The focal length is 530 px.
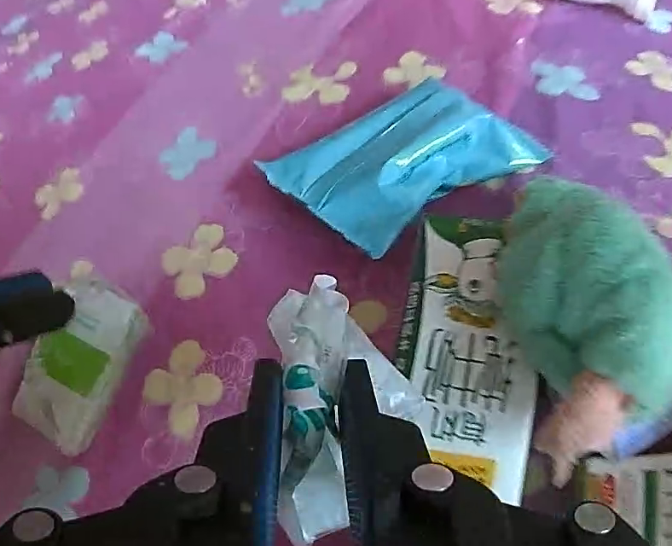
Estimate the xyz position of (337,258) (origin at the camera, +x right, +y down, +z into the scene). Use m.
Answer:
(0.001, -0.007, 0.240)

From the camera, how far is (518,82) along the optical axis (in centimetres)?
27.9

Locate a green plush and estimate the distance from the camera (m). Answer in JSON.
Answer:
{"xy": [593, 304], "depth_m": 0.127}

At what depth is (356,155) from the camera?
0.786ft

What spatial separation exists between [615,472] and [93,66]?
44.3 centimetres

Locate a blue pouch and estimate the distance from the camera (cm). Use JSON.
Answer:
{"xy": [396, 159], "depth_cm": 22.3}

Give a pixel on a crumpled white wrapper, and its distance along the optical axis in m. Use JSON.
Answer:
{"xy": [315, 356], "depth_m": 0.127}

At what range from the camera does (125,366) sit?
0.23 meters

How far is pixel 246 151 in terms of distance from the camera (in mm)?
288

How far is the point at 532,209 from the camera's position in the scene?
175mm

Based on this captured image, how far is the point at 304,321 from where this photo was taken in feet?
0.45

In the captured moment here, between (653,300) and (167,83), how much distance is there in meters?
0.33

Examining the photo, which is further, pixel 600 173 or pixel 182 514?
pixel 600 173

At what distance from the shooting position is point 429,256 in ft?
0.61

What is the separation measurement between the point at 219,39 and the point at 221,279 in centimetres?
21.3

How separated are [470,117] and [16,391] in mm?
265

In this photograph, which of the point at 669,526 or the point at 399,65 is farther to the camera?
the point at 399,65

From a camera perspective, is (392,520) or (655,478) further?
(655,478)

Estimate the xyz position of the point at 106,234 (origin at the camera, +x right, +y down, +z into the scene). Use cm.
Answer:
(-12.9, -2.1, 27.6)

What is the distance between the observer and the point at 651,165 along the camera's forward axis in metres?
0.23

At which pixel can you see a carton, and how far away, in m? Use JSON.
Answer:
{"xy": [466, 363], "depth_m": 0.164}
